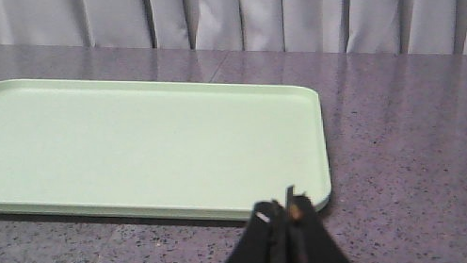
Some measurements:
The side offset from the fingertips to the light-green tray near 67,147 works out to 7 inches left.
To be level with the light-green tray near 67,147, the gripper must still advance 10 inches.
